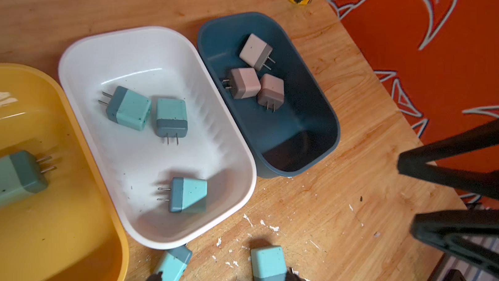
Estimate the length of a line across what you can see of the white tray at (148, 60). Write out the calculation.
True size ≈ 24.6 cm
Edge pixels: (118, 31), (204, 231)
Apparent size = √((204 − 118)² + (231 − 31)²) = 218 px
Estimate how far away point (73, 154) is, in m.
0.26
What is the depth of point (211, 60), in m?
0.36
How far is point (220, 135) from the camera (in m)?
0.30
